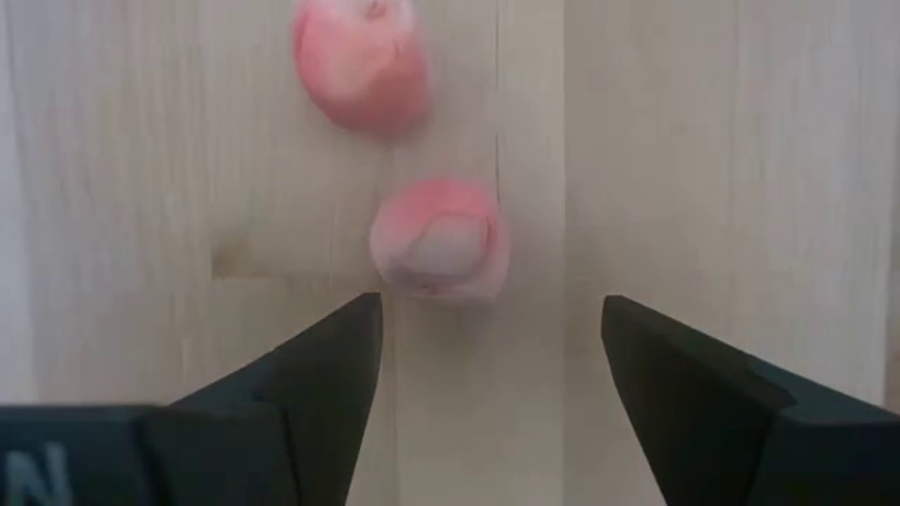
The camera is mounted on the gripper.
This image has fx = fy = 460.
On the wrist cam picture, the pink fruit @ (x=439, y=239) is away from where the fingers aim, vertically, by 2.5 centimeters up.
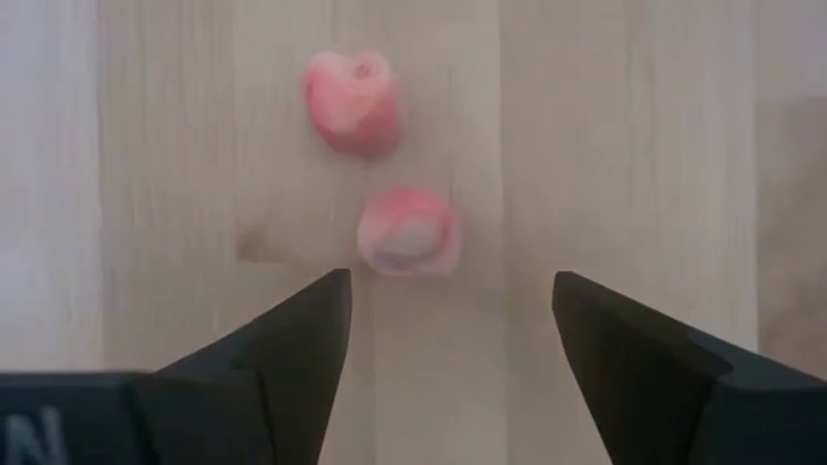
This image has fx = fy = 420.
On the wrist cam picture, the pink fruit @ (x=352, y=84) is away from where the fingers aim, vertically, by 5.3 centimeters up.
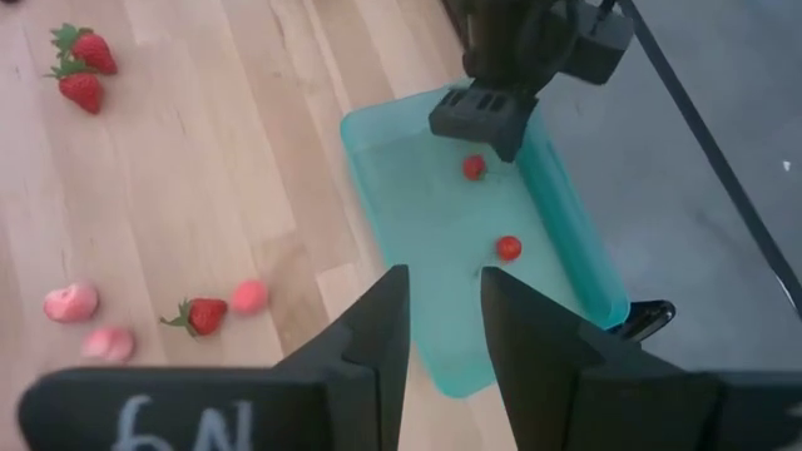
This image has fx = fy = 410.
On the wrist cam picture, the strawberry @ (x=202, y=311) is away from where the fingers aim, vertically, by 13.2 centimeters down.
